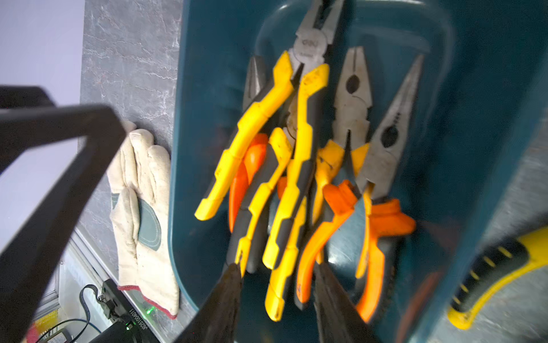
What three-part shift, in the hand's frame, reaches the dark teal storage box near (x=223, y=26) (meters)?
0.035 m to the left, 0.108 m up and 0.089 m forward to get there.

The pliers near (x=389, y=224): how far in front of the fingers, along the direction the hand points (meters)?
That'd be 0.022 m.

What lateral offset do the fingertips have to make up to be aligned with the pliers near (x=389, y=224) (meters)?
About 0.064 m to the right.

